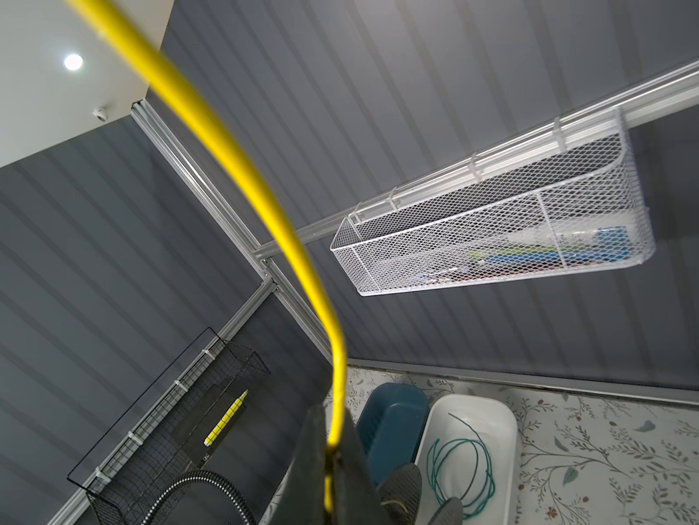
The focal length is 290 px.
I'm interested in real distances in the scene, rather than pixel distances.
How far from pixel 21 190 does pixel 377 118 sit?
0.722m

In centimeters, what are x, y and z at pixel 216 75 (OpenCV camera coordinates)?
(-26.5, -34.7, 56.0)

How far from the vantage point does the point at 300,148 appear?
57.7cm

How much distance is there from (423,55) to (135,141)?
28.60 inches

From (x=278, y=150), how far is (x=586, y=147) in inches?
19.80

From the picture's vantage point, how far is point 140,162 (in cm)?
71.5

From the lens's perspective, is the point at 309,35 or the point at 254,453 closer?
the point at 309,35

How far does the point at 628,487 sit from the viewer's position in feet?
1.489

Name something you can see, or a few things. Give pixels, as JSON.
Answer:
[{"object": "yellow cable", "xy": [255, 182]}]

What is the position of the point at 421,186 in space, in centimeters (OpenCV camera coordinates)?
(11.3, -11.4, 47.5)

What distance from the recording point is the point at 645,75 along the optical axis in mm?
312

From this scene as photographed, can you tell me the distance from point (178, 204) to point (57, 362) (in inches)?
16.24

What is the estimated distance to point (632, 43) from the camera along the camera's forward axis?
301 mm

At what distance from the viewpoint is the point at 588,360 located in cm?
57.4

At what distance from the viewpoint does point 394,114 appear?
44.9 centimetres

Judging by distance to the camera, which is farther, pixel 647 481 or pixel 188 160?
pixel 188 160

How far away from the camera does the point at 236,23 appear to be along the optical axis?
472 mm

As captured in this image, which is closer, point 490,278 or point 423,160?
point 490,278
